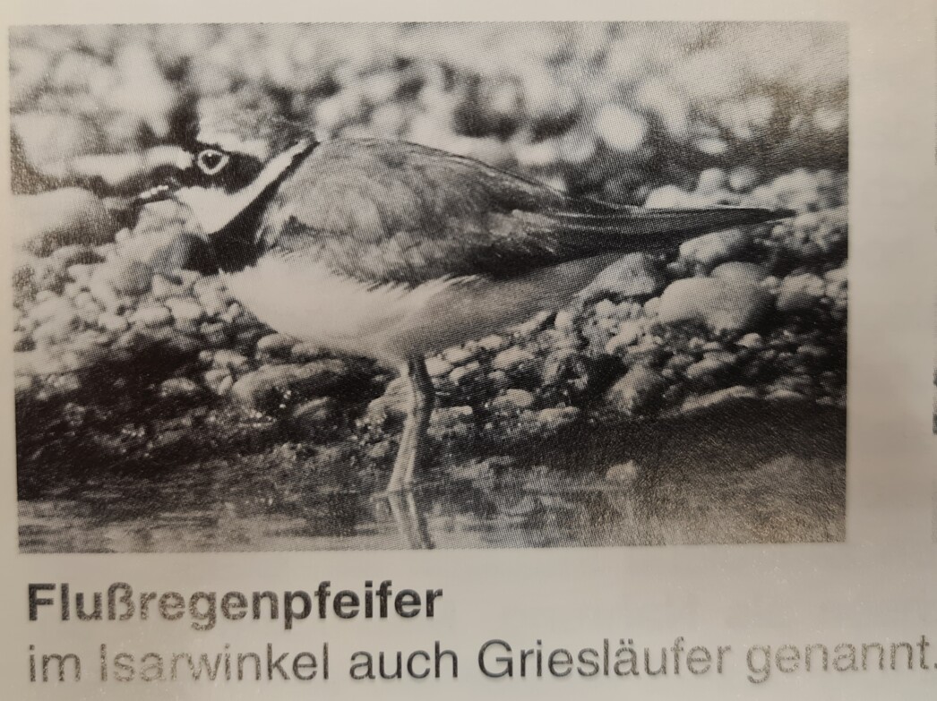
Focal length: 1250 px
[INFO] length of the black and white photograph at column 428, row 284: 9 centimeters
